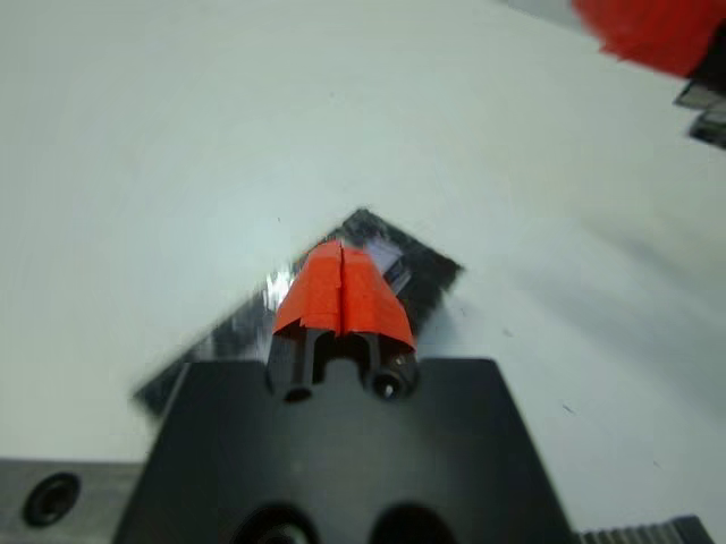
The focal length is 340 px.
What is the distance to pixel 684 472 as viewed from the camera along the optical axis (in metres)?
0.127

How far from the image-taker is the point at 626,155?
11.08 inches

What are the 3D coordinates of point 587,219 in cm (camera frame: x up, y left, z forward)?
(4.3, -15.9, 22.0)

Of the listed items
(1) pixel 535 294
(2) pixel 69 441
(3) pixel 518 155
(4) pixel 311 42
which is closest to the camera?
(2) pixel 69 441

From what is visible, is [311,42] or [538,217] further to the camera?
[311,42]

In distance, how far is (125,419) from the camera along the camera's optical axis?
4.51 inches

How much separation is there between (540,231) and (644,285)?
6.1 cm

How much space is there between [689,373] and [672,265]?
0.080 meters

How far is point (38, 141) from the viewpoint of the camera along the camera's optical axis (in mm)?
198

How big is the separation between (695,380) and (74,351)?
0.875ft

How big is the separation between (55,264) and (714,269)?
1.192 feet

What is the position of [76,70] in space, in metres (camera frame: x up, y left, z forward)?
(0.163, 0.201, 0.253)

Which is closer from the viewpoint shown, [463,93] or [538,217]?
[538,217]

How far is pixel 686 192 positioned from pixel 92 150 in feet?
1.389

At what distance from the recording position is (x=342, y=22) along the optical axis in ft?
1.277

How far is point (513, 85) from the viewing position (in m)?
0.338

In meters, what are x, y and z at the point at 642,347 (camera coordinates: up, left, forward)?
(-0.030, -0.144, 0.161)

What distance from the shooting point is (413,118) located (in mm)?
271

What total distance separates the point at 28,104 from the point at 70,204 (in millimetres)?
119

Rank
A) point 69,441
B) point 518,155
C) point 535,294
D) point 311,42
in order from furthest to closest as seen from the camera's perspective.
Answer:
point 311,42 → point 518,155 → point 535,294 → point 69,441

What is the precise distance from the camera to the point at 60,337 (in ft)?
0.421

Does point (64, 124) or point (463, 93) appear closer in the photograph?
point (64, 124)

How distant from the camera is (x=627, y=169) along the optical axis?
26.9 cm
